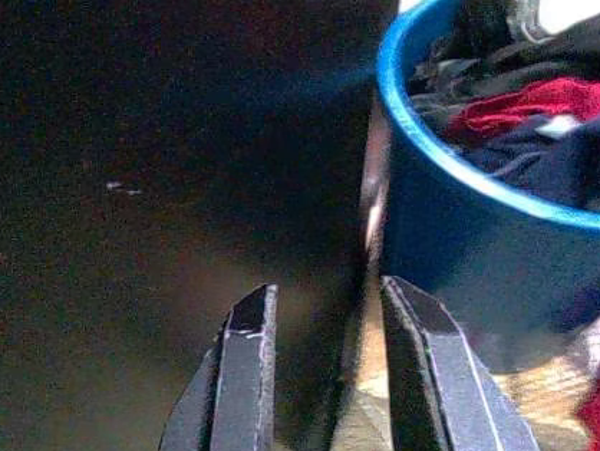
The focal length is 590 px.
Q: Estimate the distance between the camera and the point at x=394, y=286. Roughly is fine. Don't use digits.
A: one hundred seven millimetres
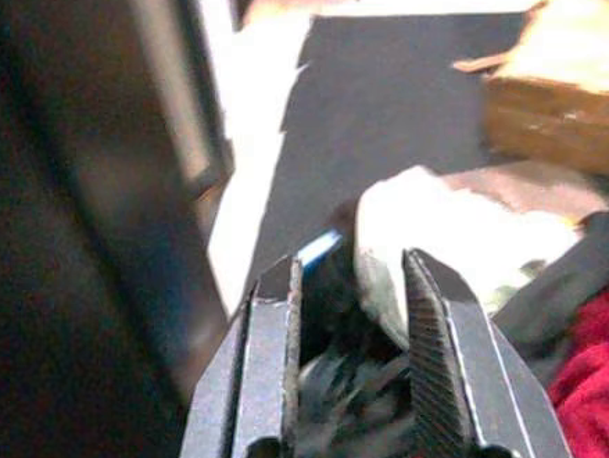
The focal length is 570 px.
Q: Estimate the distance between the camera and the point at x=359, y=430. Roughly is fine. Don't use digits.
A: three hundred fifty millimetres
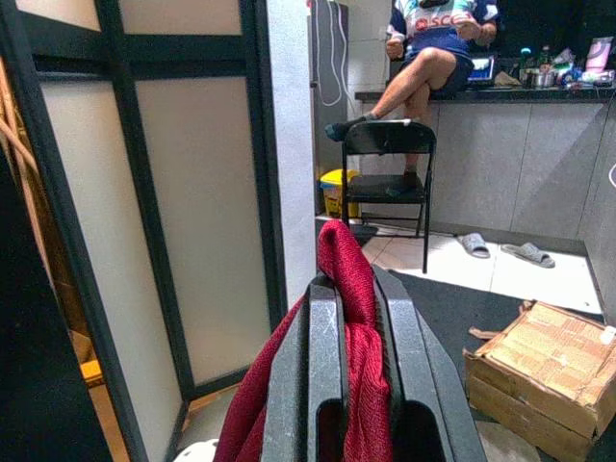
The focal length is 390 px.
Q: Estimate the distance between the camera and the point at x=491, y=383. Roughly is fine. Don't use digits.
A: one thousand forty-two millimetres
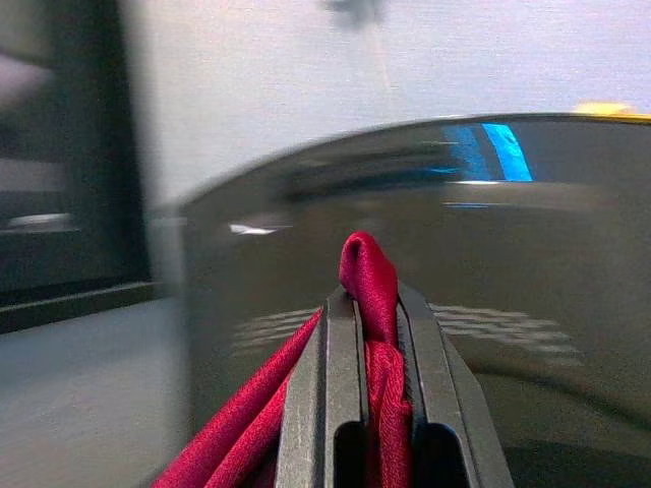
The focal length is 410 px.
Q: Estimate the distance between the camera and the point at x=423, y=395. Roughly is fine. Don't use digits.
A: seventy millimetres
